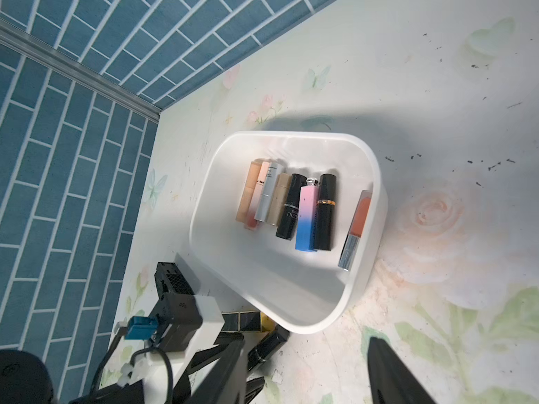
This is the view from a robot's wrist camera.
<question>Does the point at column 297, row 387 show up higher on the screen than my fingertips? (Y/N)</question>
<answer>N</answer>
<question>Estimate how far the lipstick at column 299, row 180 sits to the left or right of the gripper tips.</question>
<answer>0.005 meters to the left</answer>
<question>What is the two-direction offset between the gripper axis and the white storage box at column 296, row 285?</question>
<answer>0.007 meters to the left and 0.109 meters down</answer>
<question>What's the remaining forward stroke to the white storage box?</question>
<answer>About 0.156 meters</answer>
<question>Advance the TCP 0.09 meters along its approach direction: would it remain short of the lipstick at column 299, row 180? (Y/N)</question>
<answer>Y</answer>
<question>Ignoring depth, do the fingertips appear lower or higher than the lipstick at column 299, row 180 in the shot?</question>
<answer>Lower</answer>
